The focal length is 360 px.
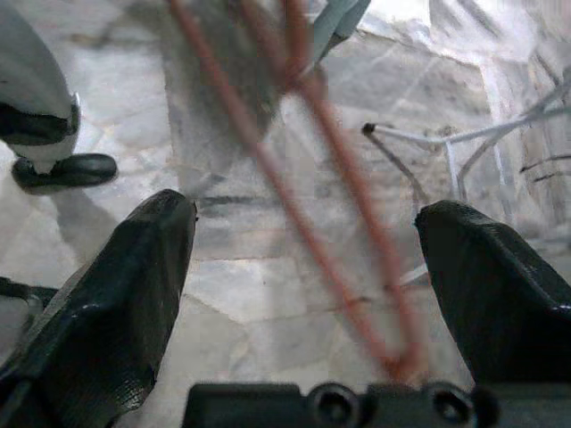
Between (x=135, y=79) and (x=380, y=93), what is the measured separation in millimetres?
677

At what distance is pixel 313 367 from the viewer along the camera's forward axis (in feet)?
2.732

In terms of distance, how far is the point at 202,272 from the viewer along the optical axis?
779mm

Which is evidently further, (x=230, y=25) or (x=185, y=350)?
(x=230, y=25)

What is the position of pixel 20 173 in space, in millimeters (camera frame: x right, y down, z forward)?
(-500, -70, 680)

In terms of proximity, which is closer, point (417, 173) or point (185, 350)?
point (185, 350)

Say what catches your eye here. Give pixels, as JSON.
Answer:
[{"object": "red bars", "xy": [343, 267]}]

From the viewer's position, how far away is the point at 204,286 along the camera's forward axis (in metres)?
0.776

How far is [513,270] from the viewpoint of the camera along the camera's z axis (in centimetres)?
6.5

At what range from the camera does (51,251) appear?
0.680 meters

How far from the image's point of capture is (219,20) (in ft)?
3.055

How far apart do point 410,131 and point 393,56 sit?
250 mm

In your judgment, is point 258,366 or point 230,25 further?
point 230,25

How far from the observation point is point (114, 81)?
0.794 m

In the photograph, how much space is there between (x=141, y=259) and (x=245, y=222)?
77.8cm

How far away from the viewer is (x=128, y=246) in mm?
67

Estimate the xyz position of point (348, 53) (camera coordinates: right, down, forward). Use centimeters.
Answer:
(18.1, -46.0, 106.3)

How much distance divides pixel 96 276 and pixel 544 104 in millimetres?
1019
